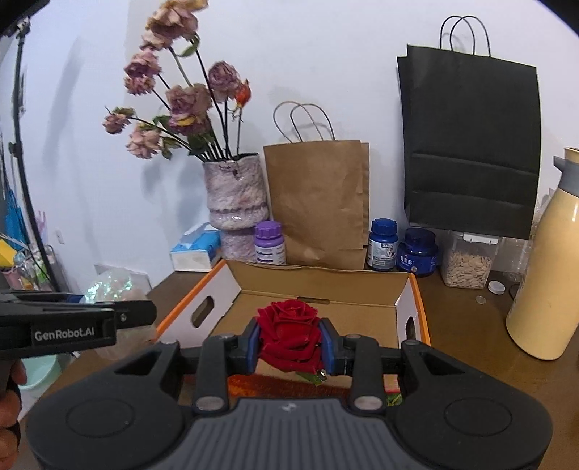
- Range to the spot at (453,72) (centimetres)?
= 29.6
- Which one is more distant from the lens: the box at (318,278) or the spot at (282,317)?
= box at (318,278)
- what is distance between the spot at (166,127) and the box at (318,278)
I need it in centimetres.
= 43.9
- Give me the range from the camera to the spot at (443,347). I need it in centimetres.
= 33.4
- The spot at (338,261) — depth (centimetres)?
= 54.2
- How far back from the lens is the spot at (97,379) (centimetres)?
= 5.4
